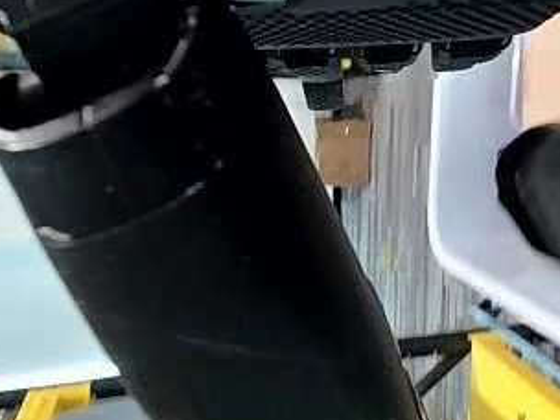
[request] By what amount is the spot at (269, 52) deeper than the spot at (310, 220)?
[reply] My estimate is 36mm.
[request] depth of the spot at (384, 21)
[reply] It's roughly 75mm from the lens.
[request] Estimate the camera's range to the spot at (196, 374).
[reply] About 69mm.
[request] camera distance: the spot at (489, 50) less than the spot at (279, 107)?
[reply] no
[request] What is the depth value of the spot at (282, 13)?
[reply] It's about 68mm away.
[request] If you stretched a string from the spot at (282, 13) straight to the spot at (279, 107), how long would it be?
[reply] Somewhere around 12mm.
